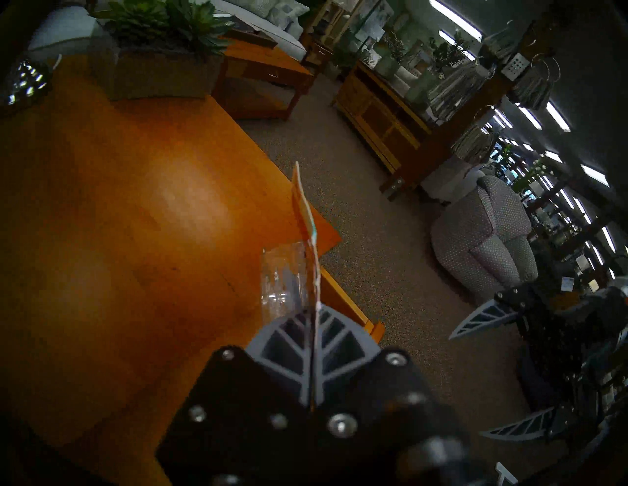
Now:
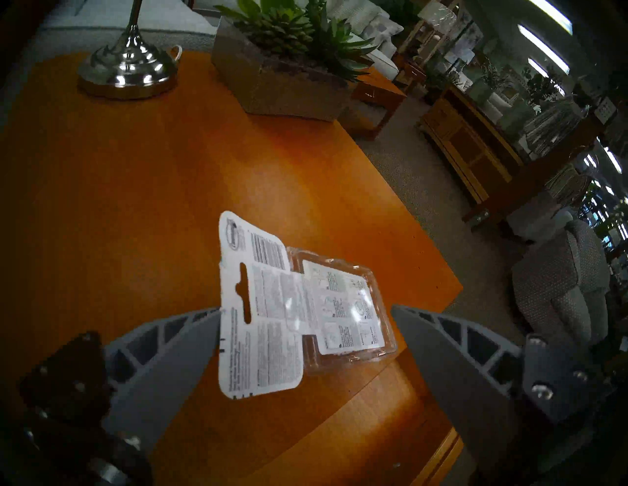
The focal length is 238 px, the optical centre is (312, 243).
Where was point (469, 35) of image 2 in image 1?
[380, 12]
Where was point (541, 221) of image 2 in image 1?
[453, 182]
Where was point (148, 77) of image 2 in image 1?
[31, 88]
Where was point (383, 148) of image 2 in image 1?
[297, 127]
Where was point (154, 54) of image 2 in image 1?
[36, 68]
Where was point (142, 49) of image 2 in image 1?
[29, 67]
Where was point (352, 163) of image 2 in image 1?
[223, 135]
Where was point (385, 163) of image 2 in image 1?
[300, 143]
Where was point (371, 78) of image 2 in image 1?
[272, 58]
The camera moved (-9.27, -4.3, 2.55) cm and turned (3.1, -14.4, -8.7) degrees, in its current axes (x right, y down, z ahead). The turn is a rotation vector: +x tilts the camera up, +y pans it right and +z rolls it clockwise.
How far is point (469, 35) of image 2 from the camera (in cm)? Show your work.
In image 1: (380, 12)
Lens distortion: too large to triangulate
Depth ≈ 358.1 cm
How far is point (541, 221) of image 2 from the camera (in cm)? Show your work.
In image 1: (453, 182)
Lens distortion: too large to triangulate
Depth ≈ 207.5 cm
